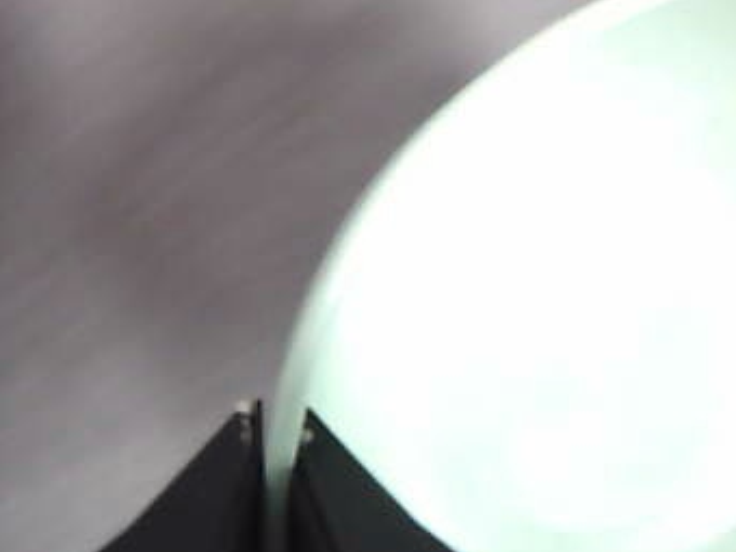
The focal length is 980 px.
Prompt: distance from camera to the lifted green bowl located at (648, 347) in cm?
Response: 16.2

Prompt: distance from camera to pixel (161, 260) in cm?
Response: 26.6

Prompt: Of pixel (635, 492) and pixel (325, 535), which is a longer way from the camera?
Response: pixel (635, 492)

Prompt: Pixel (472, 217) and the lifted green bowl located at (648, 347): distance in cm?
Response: 3.9

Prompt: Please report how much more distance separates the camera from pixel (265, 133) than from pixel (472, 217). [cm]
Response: 14.2

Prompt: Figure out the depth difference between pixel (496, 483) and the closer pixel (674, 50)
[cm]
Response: 2.2

